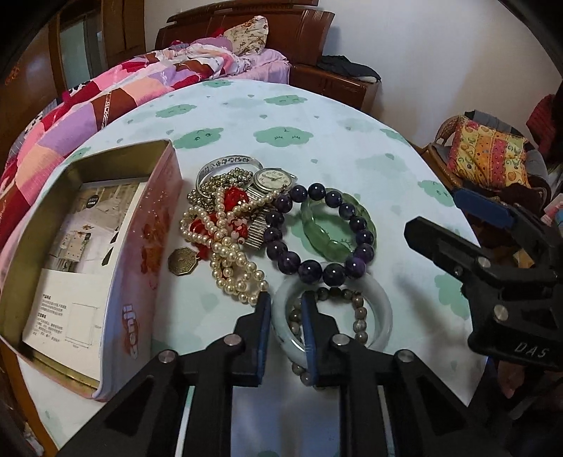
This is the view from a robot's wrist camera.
Query: Let me check the distance from the point at (463,202) to the point at (306,197).
(A) 22 centimeters
(B) 13 centimeters
(C) 36 centimeters
Result: B
Query: How far would I have to move to get from the point at (379,295) to the point at (409,219) in a straight line?
(A) 5 centimeters
(B) 18 centimeters
(C) 10 centimeters
(D) 33 centimeters
Result: C
Query: In this picture, how far from the camera is the point at (272,353)?
(A) 19 centimeters
(B) 11 centimeters
(C) 7 centimeters
(D) 31 centimeters
Result: B
Query: Please tell me the depth of the point at (214,238) as seen from the camera.
(A) 20 centimeters
(B) 14 centimeters
Result: B
Query: Tell me the distance from the camera to the point at (306,197).
(A) 16 centimeters
(B) 28 centimeters
(C) 10 centimeters
Result: A
Query: Who's farther from the camera here, the point at (117,362) or the point at (409,219)?
(A) the point at (409,219)
(B) the point at (117,362)
Result: A
Query: Give me the range from the camera to the point at (463,202).
(A) 6 centimeters
(B) 3 centimeters
(C) 13 centimeters
(D) 28 centimeters
Result: C
Query: Camera distance of the point at (379,295)?
(A) 3 centimeters
(B) 25 centimeters
(C) 6 centimeters
(D) 12 centimeters
Result: D
